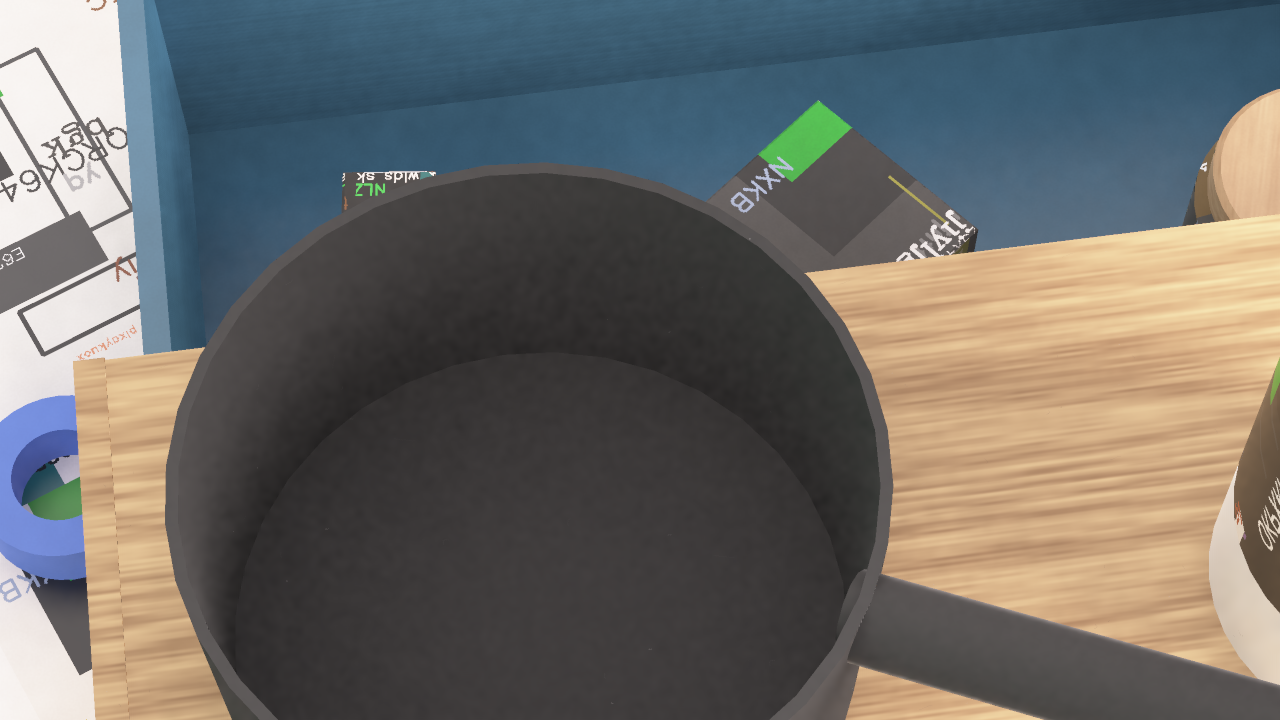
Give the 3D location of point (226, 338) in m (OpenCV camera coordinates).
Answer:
(-0.099, -0.005, 0.749)

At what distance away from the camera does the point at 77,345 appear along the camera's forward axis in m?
1.042

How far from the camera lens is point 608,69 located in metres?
1.066

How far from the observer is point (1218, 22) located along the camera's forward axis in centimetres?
108.5

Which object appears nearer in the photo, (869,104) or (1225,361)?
(1225,361)

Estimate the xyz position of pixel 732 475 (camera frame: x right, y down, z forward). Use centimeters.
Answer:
(2.5, 3.1, 83.1)

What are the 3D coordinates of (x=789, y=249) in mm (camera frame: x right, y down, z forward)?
(45, -34, 951)

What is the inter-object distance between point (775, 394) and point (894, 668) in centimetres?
11.4

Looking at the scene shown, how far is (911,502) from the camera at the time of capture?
0.832 meters

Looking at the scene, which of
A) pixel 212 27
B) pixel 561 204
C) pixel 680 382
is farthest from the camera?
pixel 212 27

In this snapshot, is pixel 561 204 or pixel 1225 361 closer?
pixel 561 204

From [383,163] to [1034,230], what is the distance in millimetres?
220

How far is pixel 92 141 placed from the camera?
1.078 meters

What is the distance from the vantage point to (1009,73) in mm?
1076

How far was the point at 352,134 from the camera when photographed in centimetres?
106.5

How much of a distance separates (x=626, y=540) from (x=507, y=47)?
27.2 centimetres

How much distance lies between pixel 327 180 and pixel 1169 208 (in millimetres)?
283

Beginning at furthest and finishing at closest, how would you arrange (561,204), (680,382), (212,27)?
(212,27) > (680,382) > (561,204)

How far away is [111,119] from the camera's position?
108.2 cm

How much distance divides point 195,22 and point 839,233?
8.74 inches

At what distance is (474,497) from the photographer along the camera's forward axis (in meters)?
0.828

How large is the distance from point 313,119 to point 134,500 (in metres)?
0.265
